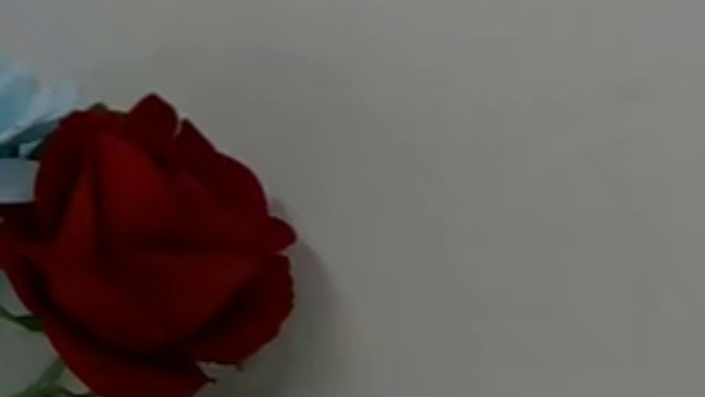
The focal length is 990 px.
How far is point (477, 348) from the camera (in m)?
0.285
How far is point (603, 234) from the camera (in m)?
0.270
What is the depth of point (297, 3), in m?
0.331
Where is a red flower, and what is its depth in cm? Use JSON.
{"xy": [141, 252], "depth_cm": 27.1}
